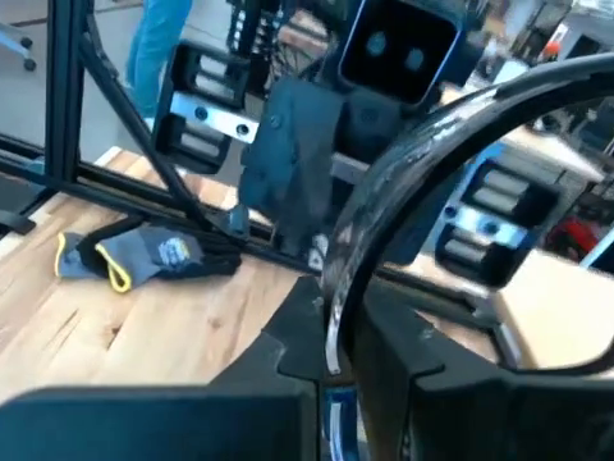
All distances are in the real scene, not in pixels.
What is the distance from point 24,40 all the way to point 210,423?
3.76m

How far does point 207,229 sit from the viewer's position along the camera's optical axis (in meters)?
0.63

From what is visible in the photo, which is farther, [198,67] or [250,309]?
[250,309]

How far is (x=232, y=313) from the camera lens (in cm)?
54.6

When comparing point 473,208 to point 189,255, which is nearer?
point 473,208

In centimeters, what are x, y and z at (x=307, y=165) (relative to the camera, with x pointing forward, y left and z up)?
(18.5, 0.0, 2.9)

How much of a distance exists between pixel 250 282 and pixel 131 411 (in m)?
0.58

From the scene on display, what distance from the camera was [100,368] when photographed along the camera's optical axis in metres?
0.42

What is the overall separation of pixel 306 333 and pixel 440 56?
152 millimetres

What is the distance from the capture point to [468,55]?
7.05 inches

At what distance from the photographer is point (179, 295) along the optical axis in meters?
0.54

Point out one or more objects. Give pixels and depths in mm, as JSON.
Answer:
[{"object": "black-and-yellow glove", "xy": [138, 256], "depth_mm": 535}]

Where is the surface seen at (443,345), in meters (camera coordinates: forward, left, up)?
(0.070, -0.023, -0.019)

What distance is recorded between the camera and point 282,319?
0.260 ft

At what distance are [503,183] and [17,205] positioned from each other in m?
0.63

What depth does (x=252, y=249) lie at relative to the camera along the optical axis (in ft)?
2.14

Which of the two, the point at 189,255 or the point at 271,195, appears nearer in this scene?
the point at 271,195

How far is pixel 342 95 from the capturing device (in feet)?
0.59
